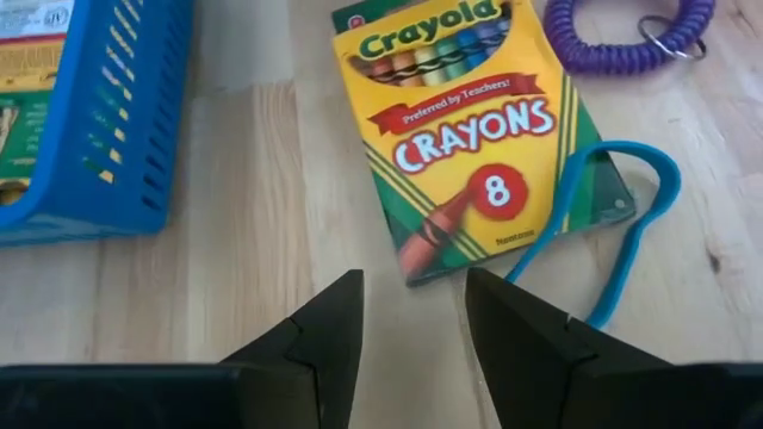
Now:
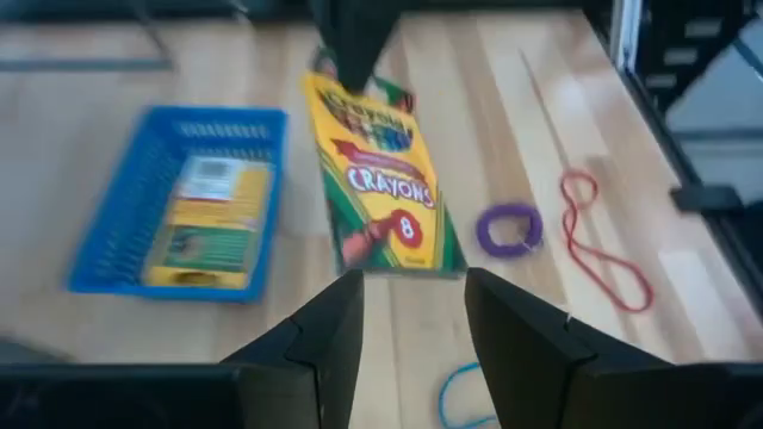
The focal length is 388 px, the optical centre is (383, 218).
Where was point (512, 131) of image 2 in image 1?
out of view
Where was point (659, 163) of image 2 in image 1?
out of view
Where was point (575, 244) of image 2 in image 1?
out of view
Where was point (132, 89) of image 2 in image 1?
out of view
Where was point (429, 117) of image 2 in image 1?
out of view
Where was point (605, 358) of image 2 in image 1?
on the gripper
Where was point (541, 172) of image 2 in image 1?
out of view
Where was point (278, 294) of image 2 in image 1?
[200, 211]
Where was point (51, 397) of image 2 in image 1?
on the gripper
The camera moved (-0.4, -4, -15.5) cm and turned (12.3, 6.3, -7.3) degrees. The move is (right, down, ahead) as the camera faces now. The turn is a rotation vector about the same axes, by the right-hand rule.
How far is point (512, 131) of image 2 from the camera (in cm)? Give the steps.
Same point in image 1: out of view, so can't triangulate
Estimated depth: about 37.2 cm
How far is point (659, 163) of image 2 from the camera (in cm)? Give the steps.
Same point in image 1: out of view, so can't triangulate
Estimated depth: about 35.5 cm
